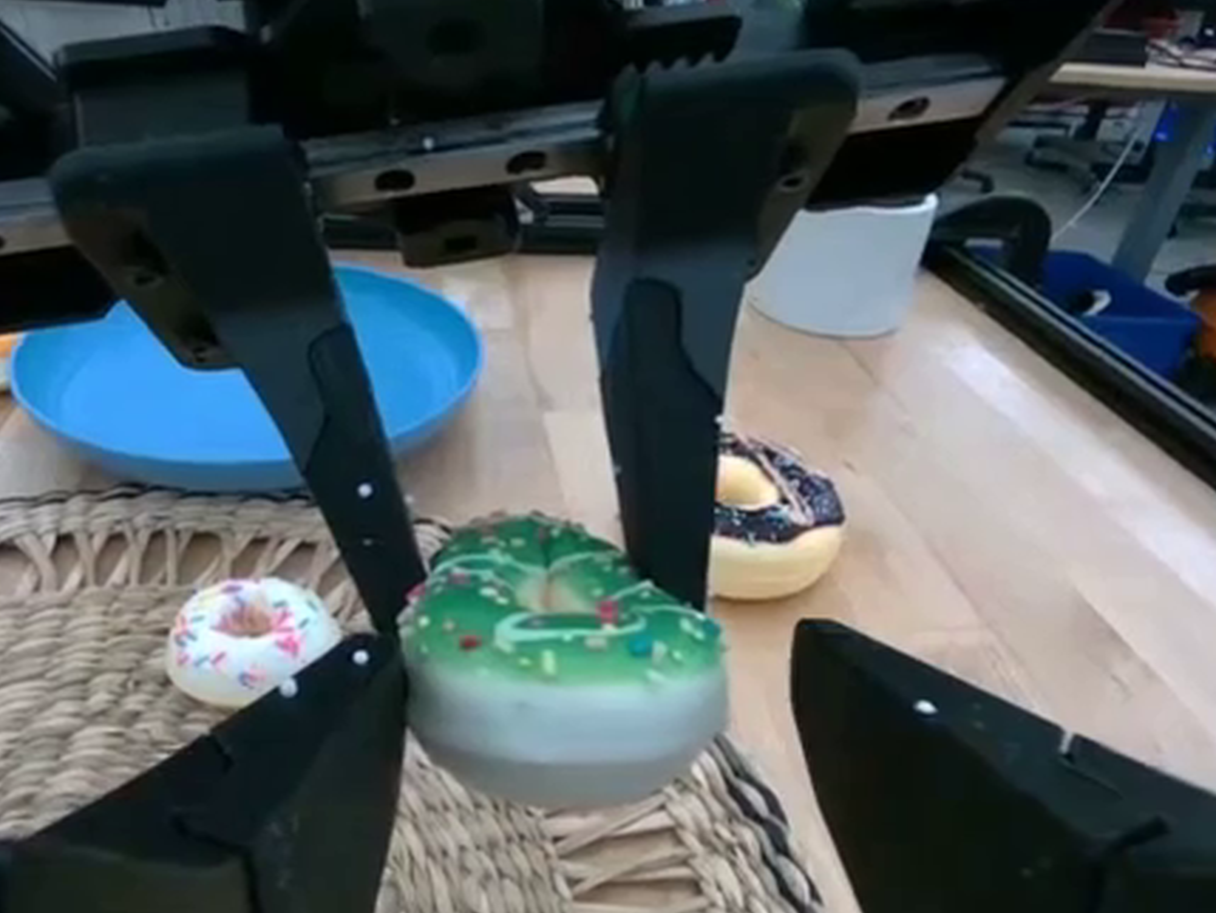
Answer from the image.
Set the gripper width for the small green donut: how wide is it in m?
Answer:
0.036m.
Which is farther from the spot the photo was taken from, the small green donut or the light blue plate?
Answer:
The light blue plate.
